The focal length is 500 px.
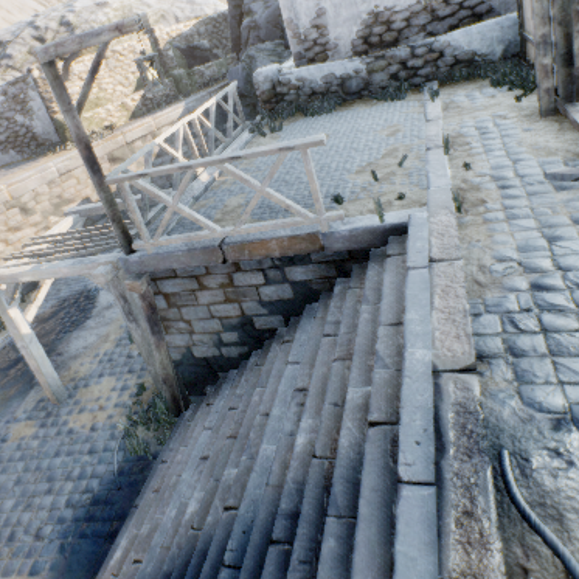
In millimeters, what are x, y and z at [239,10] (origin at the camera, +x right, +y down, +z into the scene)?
(-2348, -13312, 21950)

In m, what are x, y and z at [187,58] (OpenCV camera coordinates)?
(-4.91, -11.13, 22.19)

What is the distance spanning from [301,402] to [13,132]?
1891cm

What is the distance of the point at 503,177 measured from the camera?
6.01 metres

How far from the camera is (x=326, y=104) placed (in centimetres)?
1089

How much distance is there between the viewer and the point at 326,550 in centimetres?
324

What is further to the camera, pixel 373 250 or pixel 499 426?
pixel 373 250

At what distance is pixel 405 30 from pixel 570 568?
1082 centimetres

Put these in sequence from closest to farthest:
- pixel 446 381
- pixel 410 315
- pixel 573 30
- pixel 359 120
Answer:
pixel 446 381, pixel 410 315, pixel 573 30, pixel 359 120

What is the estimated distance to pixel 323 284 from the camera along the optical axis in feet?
21.6

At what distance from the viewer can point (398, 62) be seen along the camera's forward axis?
10.7 metres

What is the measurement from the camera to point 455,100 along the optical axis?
9.23 metres

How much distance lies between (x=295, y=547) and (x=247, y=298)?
387 centimetres

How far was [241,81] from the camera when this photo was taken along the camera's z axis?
19.5 metres

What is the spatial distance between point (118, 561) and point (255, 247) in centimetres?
413

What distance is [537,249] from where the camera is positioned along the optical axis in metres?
4.65

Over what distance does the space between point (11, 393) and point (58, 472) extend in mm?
3326

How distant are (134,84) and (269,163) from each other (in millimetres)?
14729

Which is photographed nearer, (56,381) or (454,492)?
(454,492)

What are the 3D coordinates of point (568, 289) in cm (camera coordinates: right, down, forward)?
(211, -4, 411)

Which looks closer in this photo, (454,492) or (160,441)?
(454,492)

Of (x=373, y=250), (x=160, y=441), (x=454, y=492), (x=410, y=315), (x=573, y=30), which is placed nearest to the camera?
(x=454, y=492)

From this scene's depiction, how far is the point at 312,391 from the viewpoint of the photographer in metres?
4.91
